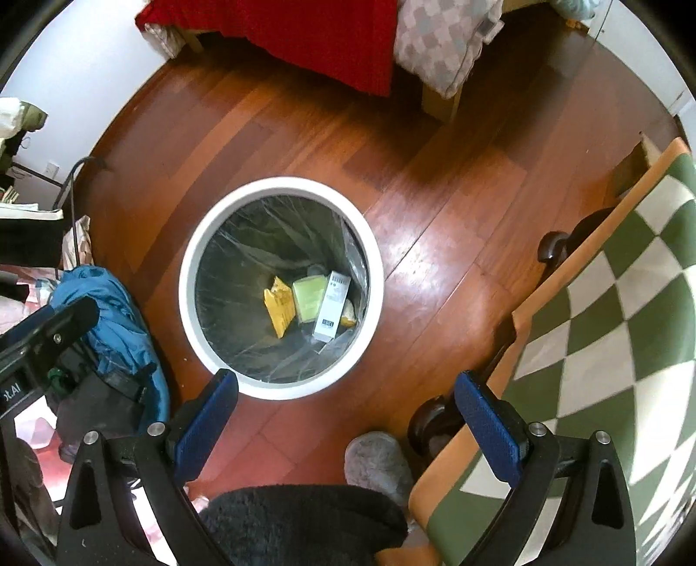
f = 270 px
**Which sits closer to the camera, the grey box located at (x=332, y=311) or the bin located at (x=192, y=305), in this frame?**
The bin.

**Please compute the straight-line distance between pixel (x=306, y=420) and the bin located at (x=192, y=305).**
0.36 m.

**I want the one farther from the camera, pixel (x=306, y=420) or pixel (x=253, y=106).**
Pixel (x=253, y=106).

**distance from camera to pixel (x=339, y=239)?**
0.34 m.

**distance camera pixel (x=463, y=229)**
0.52 m.

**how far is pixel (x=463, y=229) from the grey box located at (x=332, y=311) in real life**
0.33 m.

